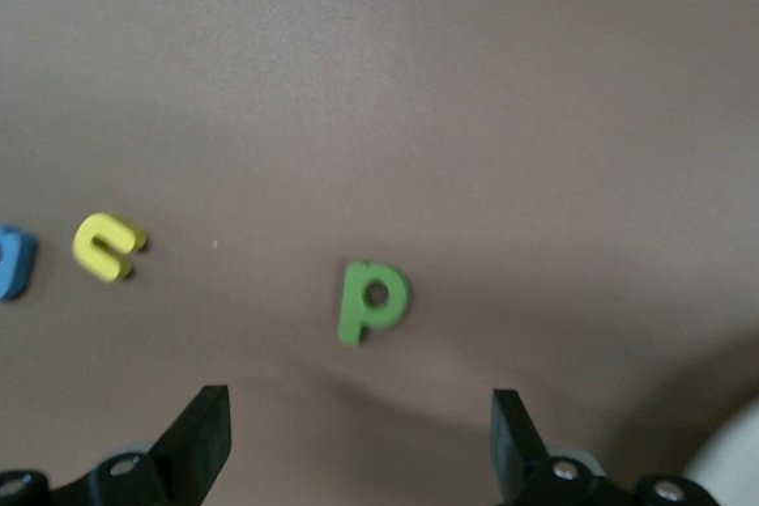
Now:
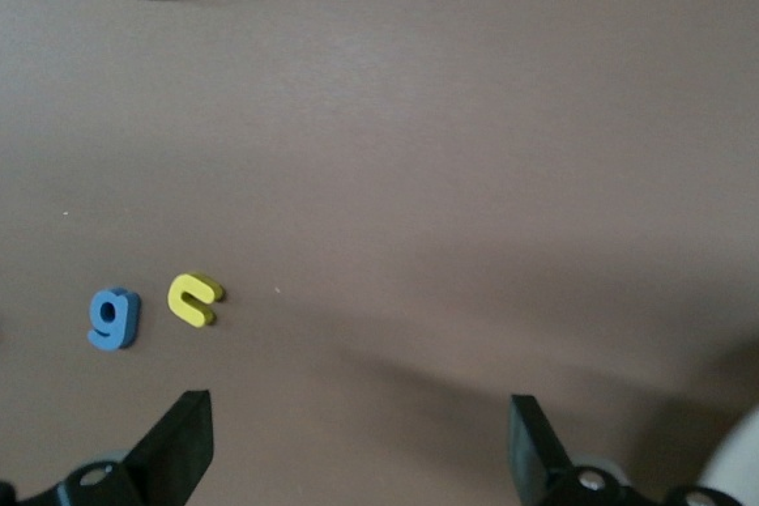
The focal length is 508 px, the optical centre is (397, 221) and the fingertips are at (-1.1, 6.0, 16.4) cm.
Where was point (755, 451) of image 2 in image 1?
[733, 467]
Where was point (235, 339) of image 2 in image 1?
[156, 299]
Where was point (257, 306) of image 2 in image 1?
[188, 260]
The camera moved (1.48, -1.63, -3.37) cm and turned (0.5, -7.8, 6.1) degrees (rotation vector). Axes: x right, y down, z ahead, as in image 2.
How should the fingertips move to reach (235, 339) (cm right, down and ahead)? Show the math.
Match in image 1: (156, 299)
Lens distortion: small
With the camera's turn undone = (156, 299) rotated by (-0.5, 7.8, -6.1) degrees = (245, 320)
Parallax in y = 320 - 339 = -19 px
Pixels from centre = 320 - 221 = 99 px
Depth = (focal length · move down - pixels from centre · move ahead) / parallax = (508 · (-1.63) - 99 · (-3.37)) / (-19) = (-828.04 - (-333.63)) / (-19) = -494.41 / (-19) = 26.0 cm
Right of the camera = (x - centre x) · depth / focal length = (235 - 397) · 26.0 / 508 = -8.3 cm
Down from the camera = (y - centre y) · depth / focal length = (339 - 221) · 26.0 / 508 = 6.0 cm
Offset = (right, down, depth) - fingertips = (-8.3, 6.0, 26.0) - (-1.1, 6.0, 16.4) = (-7.2, 0.0, 9.6) cm
Would closing now pinch that exact spot? no
